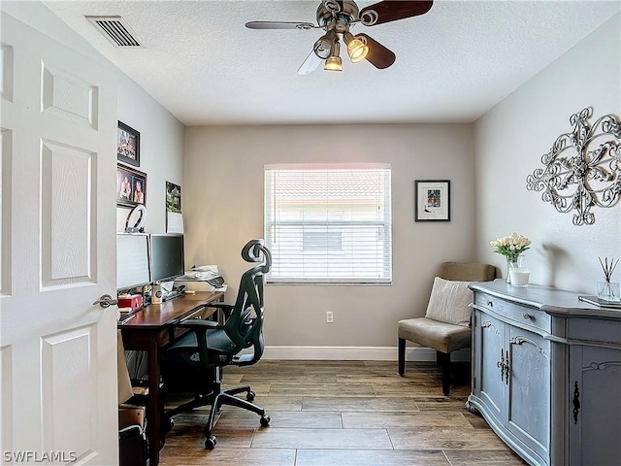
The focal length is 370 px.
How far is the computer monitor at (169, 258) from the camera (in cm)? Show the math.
Edge pixels: (166, 233), (166, 280)
Real span ≈ 38.2 cm
Apparent span = 280 - 233 = 47 px
Depth = focal length · real span / apparent span = 370 · 38.2 / 47 = 300.7 cm
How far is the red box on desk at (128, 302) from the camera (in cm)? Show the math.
Edge pixels: (117, 303), (143, 302)
Real span ≈ 16.5 cm
Apparent span = √((143 - 117)² + (303 - 302)²) = 26 px
Depth = focal length · real span / apparent span = 370 · 16.5 / 26 = 234.8 cm
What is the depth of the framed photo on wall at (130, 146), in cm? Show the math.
Edge pixels: (118, 121), (139, 166)
Real span ≈ 36.4 cm
Apparent span = √((139 - 118)² + (166 - 121)²) = 50 px
Depth = focal length · real span / apparent span = 370 · 36.4 / 50 = 269.4 cm
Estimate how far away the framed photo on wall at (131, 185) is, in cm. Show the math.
Edge pixels: (128, 165), (128, 206)
Real span ≈ 30.5 cm
Apparent span = 206 - 165 = 41 px
Depth = focal length · real span / apparent span = 370 · 30.5 / 41 = 275.2 cm
